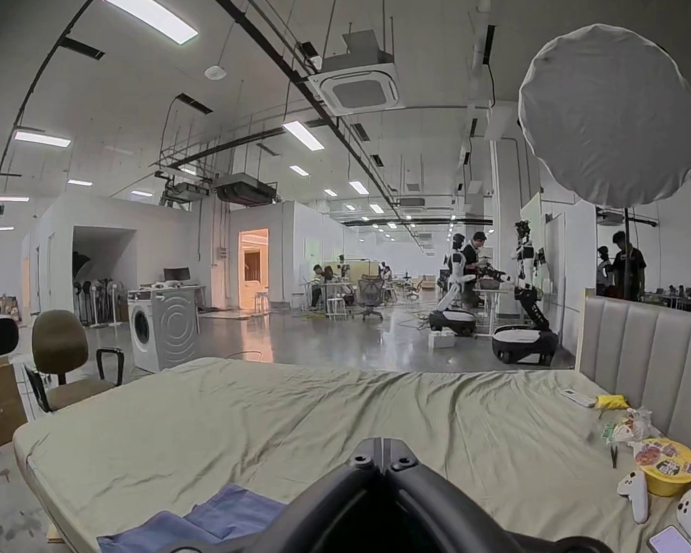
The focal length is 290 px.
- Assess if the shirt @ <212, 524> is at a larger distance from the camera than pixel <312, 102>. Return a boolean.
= False
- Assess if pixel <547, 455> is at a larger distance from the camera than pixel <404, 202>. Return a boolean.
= False
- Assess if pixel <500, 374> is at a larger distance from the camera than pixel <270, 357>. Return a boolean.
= False
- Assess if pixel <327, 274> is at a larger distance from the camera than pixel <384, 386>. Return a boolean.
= True
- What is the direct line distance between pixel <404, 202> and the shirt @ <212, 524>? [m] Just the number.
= 8.37
